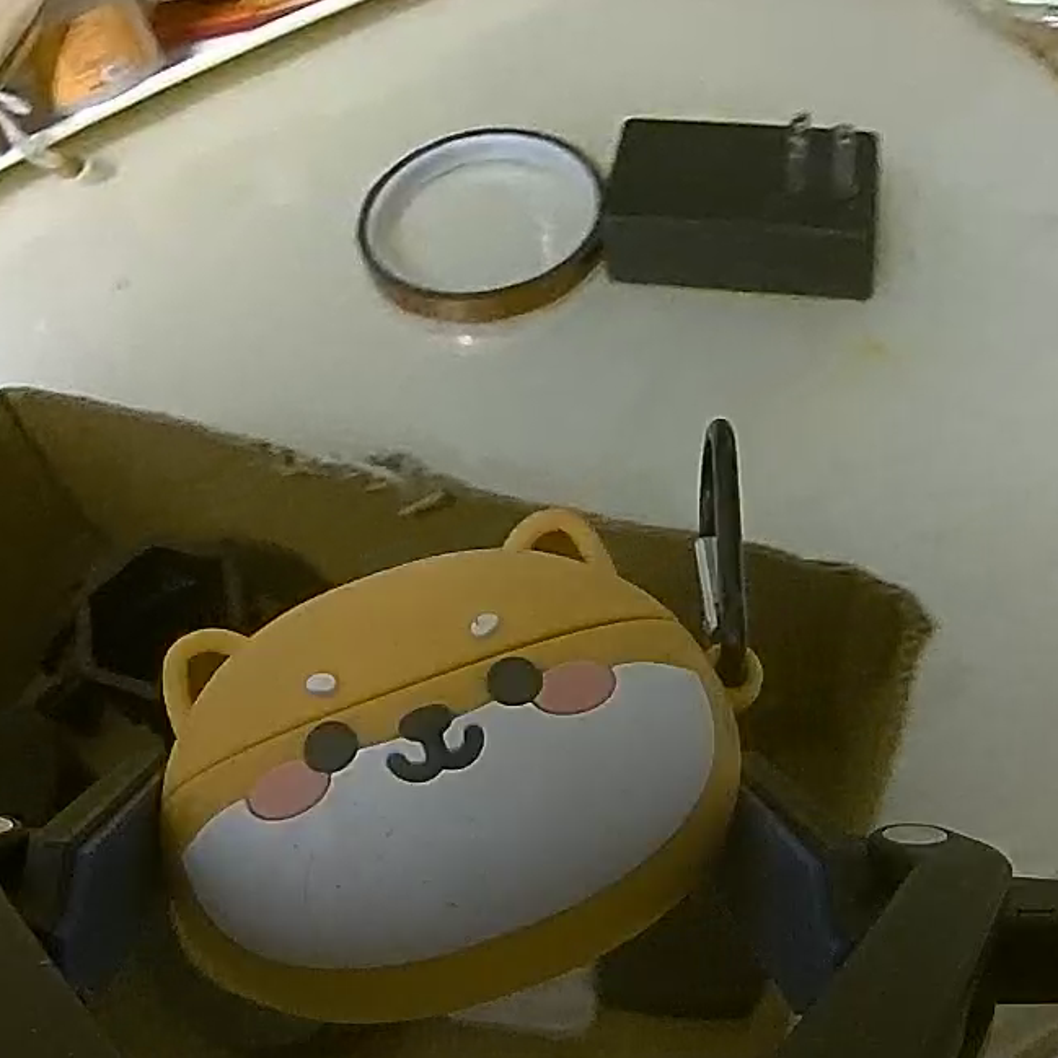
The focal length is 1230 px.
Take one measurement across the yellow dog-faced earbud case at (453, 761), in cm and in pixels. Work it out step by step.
Actual span ~ 4.5 cm
Opposite edges: (386, 569), (532, 988)
Apparent span = sqrt((532 - 386)**2 + (988 - 569)**2) = 444 px
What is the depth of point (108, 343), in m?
0.421
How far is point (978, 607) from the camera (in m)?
0.294
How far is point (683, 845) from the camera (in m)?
0.113
